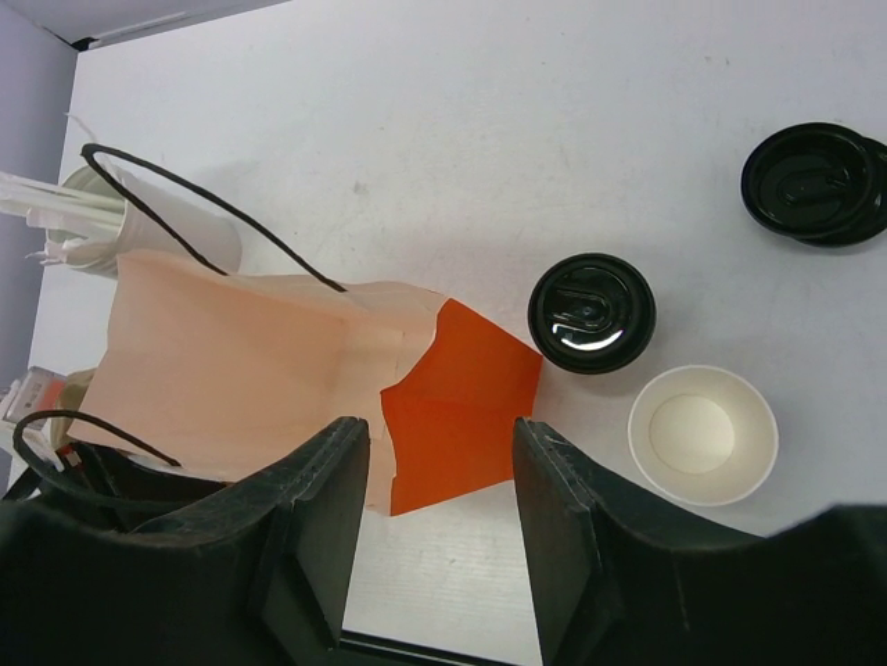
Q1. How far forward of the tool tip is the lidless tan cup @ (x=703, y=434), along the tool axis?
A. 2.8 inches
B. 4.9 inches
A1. B. 4.9 inches

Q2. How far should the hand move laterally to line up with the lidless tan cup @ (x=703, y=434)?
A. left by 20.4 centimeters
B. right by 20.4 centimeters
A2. B. right by 20.4 centimeters

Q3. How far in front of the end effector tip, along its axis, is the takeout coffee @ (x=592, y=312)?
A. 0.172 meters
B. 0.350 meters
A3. A. 0.172 meters

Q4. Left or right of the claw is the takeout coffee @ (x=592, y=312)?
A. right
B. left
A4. A. right

